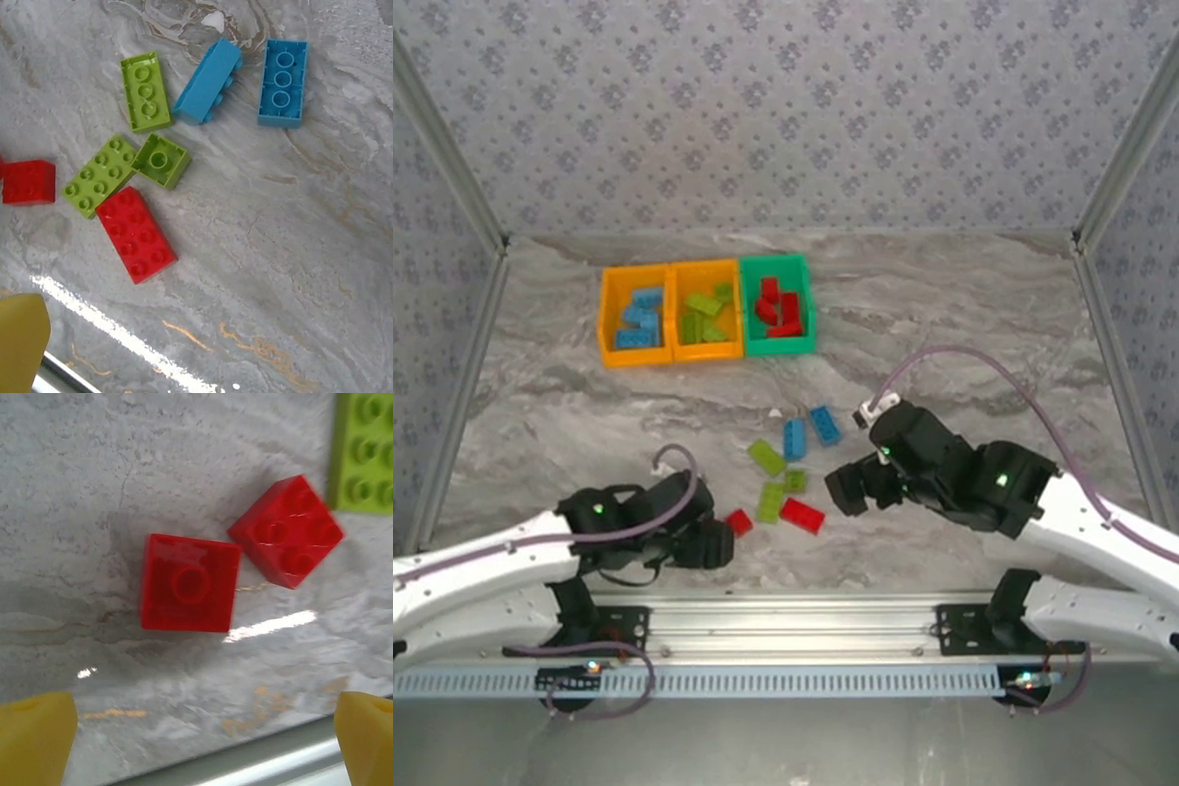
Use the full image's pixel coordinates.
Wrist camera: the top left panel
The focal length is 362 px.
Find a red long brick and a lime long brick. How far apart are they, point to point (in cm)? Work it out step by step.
Red long brick: pixel (136, 233), depth: about 25.5 cm
Lime long brick: pixel (100, 176), depth: about 27.6 cm
Offset in the image plane: about 5.2 cm
Depth offset = 27.6 - 25.5 = 2.1 cm
Distance = sqrt(offset in the image plane^2 + depth offset^2) = sqrt(5.2^2 + 2.1^2) = 5.6 cm
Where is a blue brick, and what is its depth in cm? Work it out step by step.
Location: (208, 79)
Edge pixels: (194, 73), (223, 91)
Size in pixels = sqrt((223 - 194)^2 + (91 - 73)^2) = 34 px
True size: about 2.5 cm
Depth = focal length * true size / size in pixels = 362 * 2.5 / 34 = 26.6 cm
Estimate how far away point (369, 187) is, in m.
0.264
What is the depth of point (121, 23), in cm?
31.7
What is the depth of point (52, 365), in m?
0.260
